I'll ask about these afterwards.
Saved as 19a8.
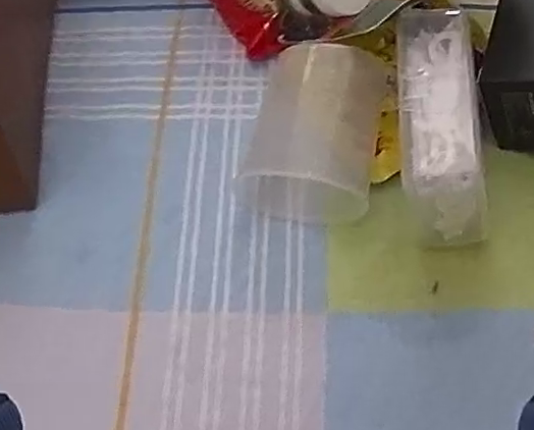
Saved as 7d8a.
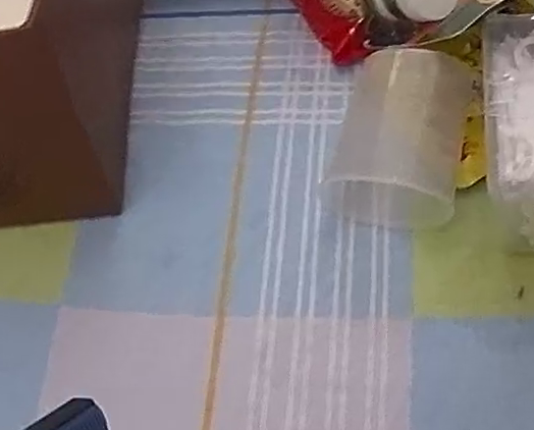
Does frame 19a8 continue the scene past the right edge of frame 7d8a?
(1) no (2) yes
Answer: (2) yes
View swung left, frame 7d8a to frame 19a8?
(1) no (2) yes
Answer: (1) no
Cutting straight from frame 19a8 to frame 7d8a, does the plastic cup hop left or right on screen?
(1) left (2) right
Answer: (2) right
